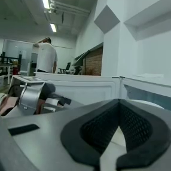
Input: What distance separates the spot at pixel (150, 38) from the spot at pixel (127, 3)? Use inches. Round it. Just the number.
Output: 16
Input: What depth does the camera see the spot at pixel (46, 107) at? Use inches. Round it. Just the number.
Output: 7
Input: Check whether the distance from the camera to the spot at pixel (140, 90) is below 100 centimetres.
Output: Yes.
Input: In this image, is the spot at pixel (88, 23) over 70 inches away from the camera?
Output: Yes.
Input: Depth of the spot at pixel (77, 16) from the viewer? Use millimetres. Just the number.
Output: 3200
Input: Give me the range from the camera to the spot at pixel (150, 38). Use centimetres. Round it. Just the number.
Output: 51
